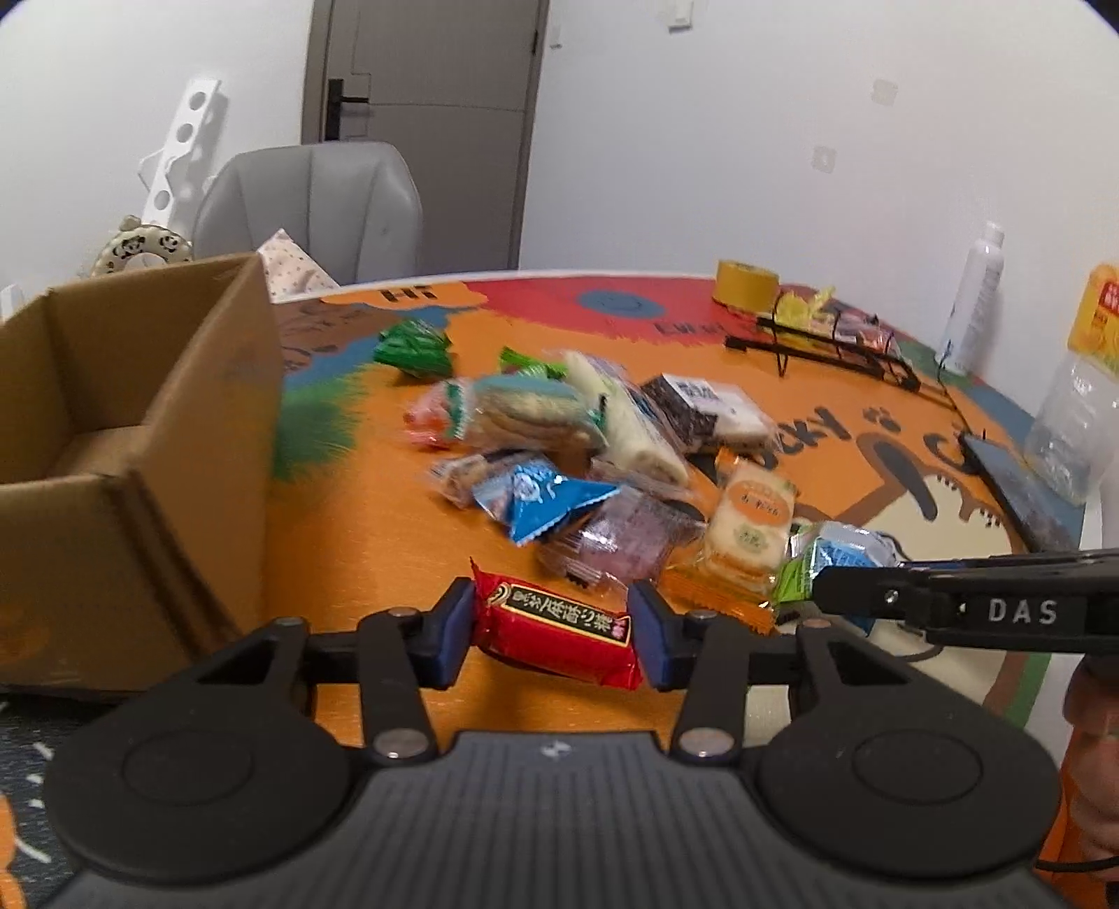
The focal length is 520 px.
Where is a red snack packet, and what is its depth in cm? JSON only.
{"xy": [557, 629], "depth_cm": 14.2}
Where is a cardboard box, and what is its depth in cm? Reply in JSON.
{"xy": [203, 418], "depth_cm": 13.0}
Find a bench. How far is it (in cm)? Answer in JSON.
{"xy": [365, 560], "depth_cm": 20.1}
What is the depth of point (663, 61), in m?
1.04
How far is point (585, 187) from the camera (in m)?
1.49
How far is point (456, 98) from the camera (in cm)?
151.4
